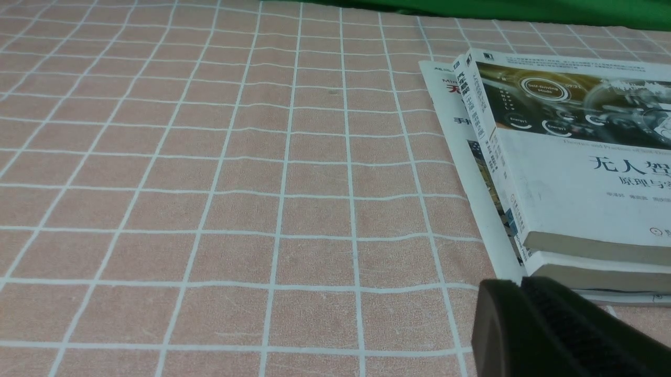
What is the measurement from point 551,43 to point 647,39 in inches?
4.74

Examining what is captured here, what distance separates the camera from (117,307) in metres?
0.267

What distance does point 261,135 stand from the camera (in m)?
0.402

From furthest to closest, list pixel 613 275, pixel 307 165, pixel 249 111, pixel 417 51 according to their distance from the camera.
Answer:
pixel 417 51 > pixel 249 111 > pixel 307 165 > pixel 613 275

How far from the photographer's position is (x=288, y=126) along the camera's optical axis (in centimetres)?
41.5

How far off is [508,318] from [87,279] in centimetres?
26.0

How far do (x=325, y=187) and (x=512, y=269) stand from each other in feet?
0.467

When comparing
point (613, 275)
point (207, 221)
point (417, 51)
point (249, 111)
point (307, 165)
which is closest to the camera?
point (613, 275)

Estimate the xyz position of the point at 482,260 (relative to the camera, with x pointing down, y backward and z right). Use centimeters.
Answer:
(4.2, -29.7, 9.0)

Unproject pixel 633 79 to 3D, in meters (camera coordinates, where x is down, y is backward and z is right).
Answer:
(-0.101, -0.417, 0.260)

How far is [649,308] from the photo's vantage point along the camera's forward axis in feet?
0.900

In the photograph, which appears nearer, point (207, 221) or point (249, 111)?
point (207, 221)

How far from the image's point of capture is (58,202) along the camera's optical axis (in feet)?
1.073

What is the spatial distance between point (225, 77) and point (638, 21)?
0.531 m

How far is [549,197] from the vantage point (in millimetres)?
291

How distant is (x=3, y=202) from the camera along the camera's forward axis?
32.6 cm

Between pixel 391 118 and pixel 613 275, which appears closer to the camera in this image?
pixel 613 275

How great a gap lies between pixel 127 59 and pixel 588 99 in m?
0.432

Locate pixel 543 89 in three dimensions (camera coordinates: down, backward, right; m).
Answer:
(-0.087, -0.396, 0.172)

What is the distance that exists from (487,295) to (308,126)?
0.328 metres

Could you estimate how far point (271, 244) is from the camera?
1.014 ft

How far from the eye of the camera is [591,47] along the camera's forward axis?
0.570m

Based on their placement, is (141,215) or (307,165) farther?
(307,165)
